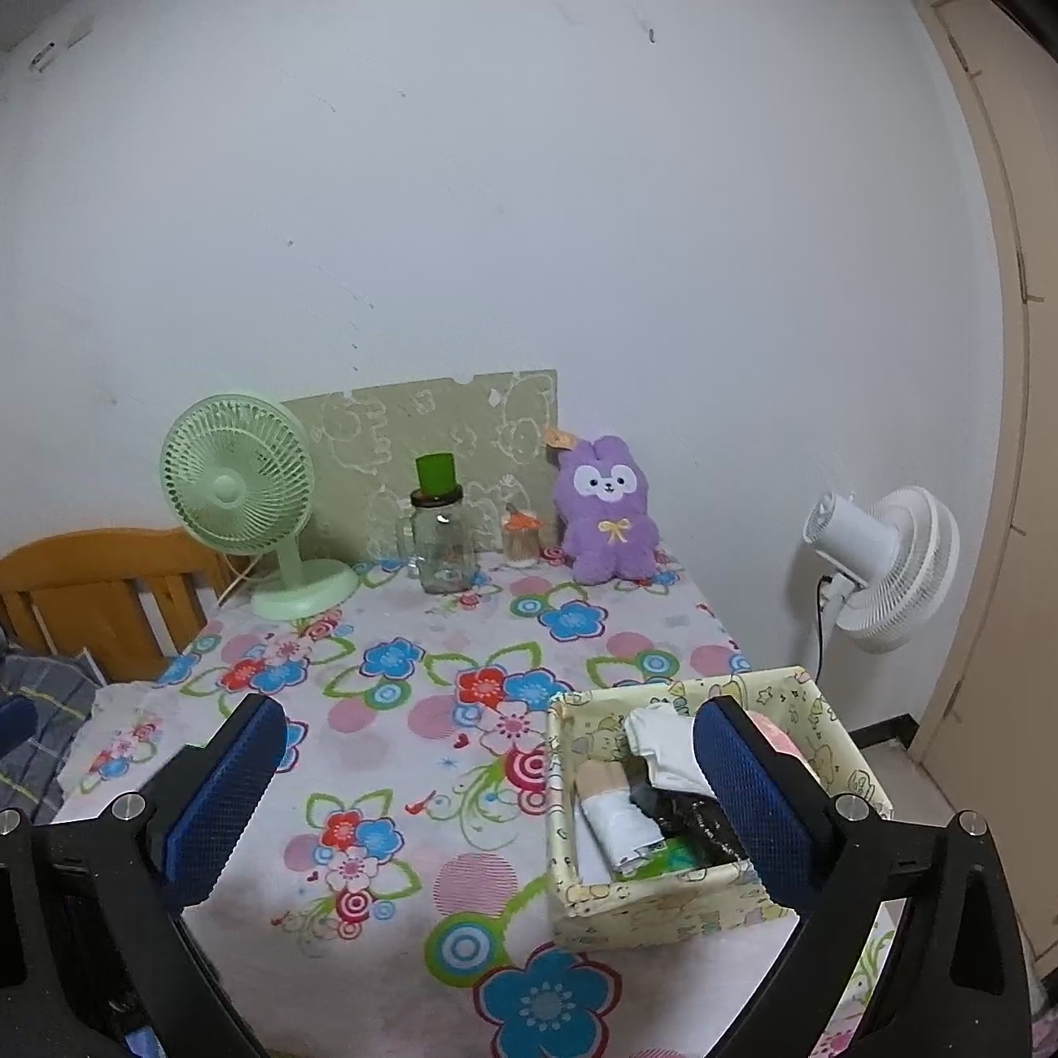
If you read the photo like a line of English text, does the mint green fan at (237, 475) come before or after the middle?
before

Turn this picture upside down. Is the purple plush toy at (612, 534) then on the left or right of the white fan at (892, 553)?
right

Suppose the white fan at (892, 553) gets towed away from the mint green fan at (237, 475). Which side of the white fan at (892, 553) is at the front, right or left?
right

